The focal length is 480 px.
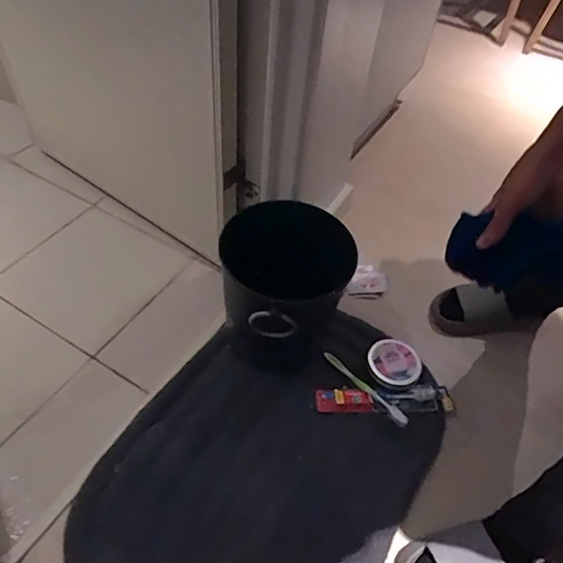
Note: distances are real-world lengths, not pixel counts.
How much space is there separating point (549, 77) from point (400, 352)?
166.4 cm

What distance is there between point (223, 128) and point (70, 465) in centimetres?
60.9

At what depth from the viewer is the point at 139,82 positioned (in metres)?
0.646

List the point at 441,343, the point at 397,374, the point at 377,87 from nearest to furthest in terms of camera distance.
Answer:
the point at 397,374 < the point at 441,343 < the point at 377,87

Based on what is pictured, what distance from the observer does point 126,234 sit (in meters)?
1.326

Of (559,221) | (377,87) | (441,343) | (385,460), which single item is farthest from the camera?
(377,87)

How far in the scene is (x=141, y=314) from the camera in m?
0.991

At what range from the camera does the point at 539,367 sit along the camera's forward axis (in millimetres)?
948

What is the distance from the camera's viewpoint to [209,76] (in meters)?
0.727

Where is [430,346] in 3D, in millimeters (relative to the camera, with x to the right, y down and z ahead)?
(299, 131, 969)

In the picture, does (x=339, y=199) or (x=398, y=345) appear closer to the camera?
(x=398, y=345)

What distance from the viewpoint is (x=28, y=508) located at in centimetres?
72.3

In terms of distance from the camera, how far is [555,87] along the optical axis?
6.469ft

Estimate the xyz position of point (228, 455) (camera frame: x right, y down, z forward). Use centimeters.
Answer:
(-8.4, 27.9, 77.3)

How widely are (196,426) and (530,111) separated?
189.7 cm

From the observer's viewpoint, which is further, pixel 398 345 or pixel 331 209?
pixel 331 209

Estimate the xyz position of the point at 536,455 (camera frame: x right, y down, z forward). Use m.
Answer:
(0.439, 0.299, 0.828)

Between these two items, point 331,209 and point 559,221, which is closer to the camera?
point 559,221

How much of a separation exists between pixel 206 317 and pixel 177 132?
407 millimetres

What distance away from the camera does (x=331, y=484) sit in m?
0.741

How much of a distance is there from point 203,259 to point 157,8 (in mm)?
571

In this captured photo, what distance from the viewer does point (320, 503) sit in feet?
2.371

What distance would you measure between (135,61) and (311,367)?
560 mm
